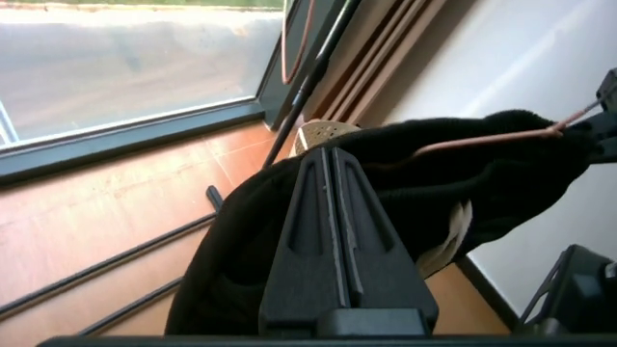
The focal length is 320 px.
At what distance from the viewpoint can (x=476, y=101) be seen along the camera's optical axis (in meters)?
1.283

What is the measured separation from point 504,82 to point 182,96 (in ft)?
4.190

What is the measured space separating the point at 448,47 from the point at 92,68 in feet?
4.356

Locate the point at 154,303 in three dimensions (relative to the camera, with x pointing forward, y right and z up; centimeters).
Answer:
(93.6, -45.3, -38.9)

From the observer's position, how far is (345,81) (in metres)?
1.485

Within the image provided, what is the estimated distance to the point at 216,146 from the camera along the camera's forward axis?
1.347 m

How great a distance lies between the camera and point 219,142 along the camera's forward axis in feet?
4.480

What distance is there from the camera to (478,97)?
50.14 inches

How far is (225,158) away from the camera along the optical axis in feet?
4.358

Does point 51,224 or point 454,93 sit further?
point 454,93

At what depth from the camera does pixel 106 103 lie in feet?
3.674

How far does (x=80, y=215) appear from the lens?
988 mm

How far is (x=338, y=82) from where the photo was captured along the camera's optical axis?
1469 millimetres

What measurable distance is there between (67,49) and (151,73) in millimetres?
262

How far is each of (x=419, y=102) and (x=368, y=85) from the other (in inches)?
9.89

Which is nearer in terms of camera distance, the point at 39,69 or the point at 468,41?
the point at 39,69

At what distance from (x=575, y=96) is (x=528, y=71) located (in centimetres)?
16.9

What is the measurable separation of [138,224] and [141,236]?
0.151ft

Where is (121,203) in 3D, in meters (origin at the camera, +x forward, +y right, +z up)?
(1.057, -0.622, -0.102)

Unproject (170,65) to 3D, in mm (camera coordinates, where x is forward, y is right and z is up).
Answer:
(1144, -496, 398)
